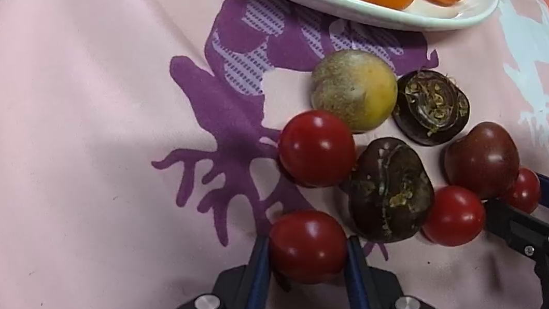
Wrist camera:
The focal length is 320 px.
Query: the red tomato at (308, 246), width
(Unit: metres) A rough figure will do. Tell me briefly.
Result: The red tomato at (308, 246) is approximately 0.03 m in width.
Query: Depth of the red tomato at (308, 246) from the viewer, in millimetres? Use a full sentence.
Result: Looking through the camera, the red tomato at (308, 246) is about 108 mm away.
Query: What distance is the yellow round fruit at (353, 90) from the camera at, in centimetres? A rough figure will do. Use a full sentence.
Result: The distance from the camera to the yellow round fruit at (353, 90) is 13 cm.
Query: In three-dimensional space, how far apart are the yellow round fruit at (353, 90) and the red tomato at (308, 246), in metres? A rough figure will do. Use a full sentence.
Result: The real-world distance between the yellow round fruit at (353, 90) and the red tomato at (308, 246) is approximately 0.07 m.
